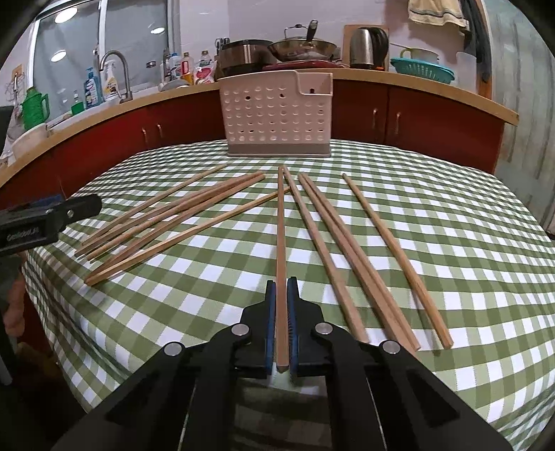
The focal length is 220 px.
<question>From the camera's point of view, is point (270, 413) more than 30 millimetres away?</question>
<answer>yes</answer>
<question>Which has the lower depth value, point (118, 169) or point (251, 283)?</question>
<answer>point (251, 283)</answer>
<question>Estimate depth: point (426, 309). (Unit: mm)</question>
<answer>around 101 millimetres</answer>
